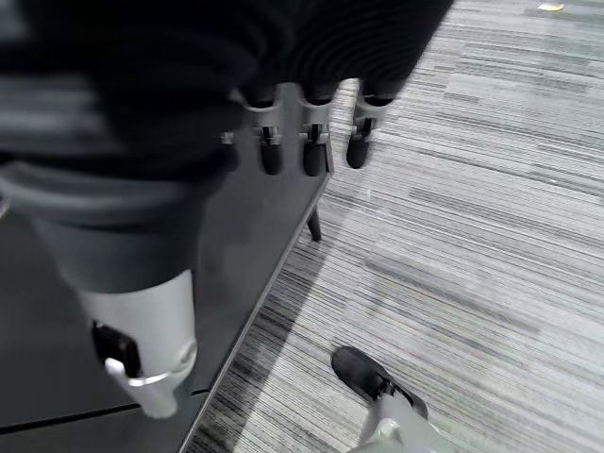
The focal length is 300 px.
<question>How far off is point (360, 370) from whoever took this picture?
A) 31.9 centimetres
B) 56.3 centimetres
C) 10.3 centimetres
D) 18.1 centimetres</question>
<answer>B) 56.3 centimetres</answer>
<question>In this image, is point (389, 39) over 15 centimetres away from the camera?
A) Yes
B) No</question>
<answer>B) No</answer>
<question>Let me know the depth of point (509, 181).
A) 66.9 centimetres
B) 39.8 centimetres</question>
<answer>A) 66.9 centimetres</answer>
